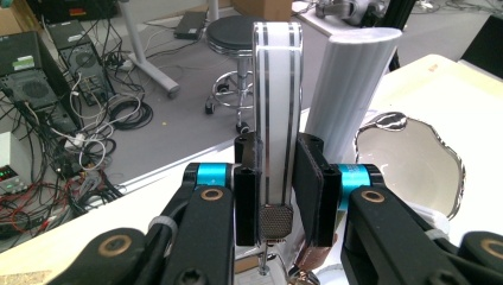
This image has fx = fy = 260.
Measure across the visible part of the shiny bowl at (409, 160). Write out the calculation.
Physical size ≈ 12.1 cm
Edge pixels: (369, 122), (460, 199)
Size in pixels = √((460 - 369)² + (199 - 122)²) = 119 px
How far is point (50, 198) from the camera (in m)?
1.021
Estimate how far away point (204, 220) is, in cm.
6.2
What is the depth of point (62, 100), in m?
1.180
